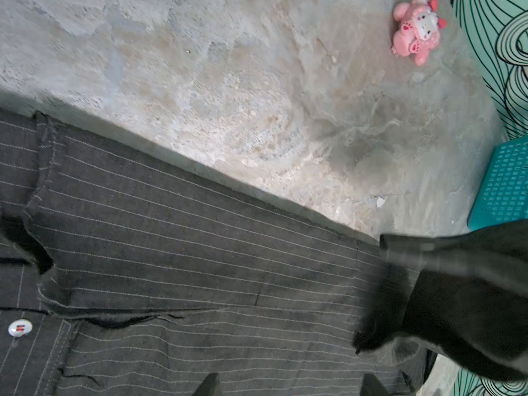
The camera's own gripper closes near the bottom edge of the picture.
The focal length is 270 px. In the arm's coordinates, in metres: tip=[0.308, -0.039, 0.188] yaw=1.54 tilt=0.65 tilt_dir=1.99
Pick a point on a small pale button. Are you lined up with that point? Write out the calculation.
Small pale button: at (21, 327)
Going straight down, the gripper lands at: (176, 257)
Offset right in the picture ≈ -0.102 m
Offset up in the picture ≈ -0.028 m
Picture right, in the arm's axes = (cos(yaw), sin(yaw)) = (cos(1.54), sin(1.54)) = (0.031, 1.000)
Picture up, in the arm's axes = (-sin(yaw), cos(yaw)) = (-1.000, 0.031)
Move = offset right × picture right + offset up × picture up = -0.102 × (0.031, 1.000) + (-0.028) × (-1.000, 0.031) = (0.025, -0.103) m
New position = tip + move = (0.308, -0.039) + (0.025, -0.103) = (0.333, -0.142) m
Distance to move = √(0.025² + (-0.103)²) = 0.106 m
Lined up (within 0.02 m)? 0.106 ≥ 0.02, so no
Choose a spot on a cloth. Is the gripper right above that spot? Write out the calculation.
Cloth: at (167, 282)
Going straight down, the gripper lands at: (176, 257)
Offset right in the picture ≈ -0.008 m
Offset up in the picture ≈ -0.019 m
Picture right, in the arm's axes = (cos(yaw), sin(yaw)) = (cos(1.54), sin(1.54)) = (0.031, 1.000)
Picture up, in the arm's axes = (-sin(yaw), cos(yaw)) = (-1.000, 0.031)
Move = offset right × picture right + offset up × picture up = -0.008 × (0.031, 1.000) + (-0.019) × (-1.000, 0.031) = (0.019, -0.009) m
New position = tip + move = (0.308, -0.039) + (0.019, -0.009) = (0.327, -0.048) m
Distance to move = √(0.019² + (-0.009)²) = 0.021 m
Lined up (within 0.02 m)? 0.021 ≥ 0.02, so no
